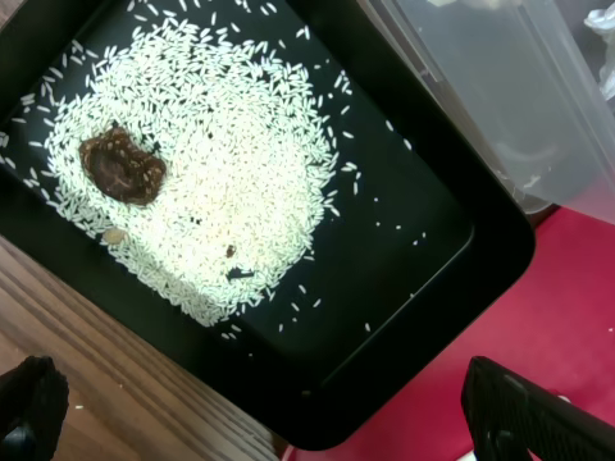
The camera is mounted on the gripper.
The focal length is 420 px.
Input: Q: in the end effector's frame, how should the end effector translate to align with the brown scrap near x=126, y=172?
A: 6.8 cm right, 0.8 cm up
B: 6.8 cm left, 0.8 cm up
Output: B: 6.8 cm left, 0.8 cm up
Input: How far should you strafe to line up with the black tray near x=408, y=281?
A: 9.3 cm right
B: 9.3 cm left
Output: A: 9.3 cm right
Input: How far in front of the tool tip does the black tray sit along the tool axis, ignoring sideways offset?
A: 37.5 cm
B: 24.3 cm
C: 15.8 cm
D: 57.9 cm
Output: C: 15.8 cm
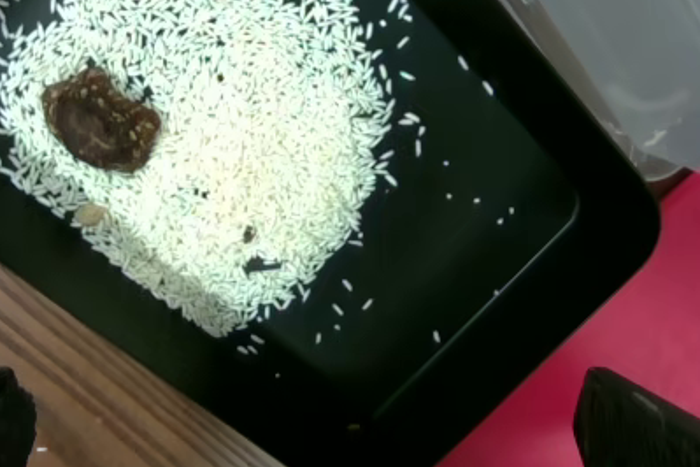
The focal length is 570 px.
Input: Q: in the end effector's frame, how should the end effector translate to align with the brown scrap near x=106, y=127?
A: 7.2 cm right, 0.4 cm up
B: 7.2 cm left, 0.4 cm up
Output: B: 7.2 cm left, 0.4 cm up
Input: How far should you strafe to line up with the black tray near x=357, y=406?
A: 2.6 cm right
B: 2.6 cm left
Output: A: 2.6 cm right
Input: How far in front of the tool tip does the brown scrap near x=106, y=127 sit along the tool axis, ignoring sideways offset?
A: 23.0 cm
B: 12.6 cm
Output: B: 12.6 cm
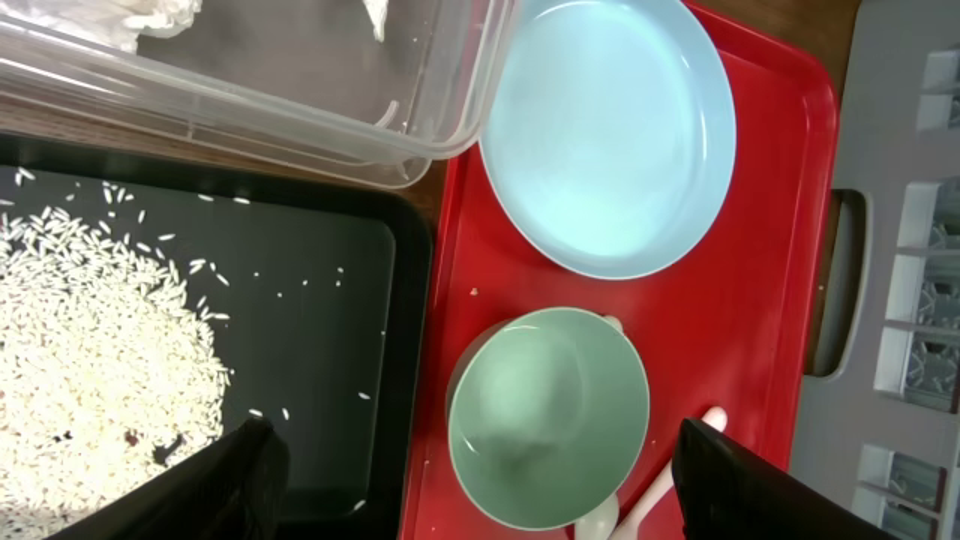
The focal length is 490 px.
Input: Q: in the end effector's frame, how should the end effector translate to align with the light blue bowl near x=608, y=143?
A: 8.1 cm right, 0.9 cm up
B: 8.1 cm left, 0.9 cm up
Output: A: 8.1 cm right, 0.9 cm up
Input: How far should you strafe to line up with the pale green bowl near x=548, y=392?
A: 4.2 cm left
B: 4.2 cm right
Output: B: 4.2 cm right
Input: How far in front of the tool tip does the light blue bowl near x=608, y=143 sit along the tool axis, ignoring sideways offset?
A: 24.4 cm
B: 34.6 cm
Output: A: 24.4 cm
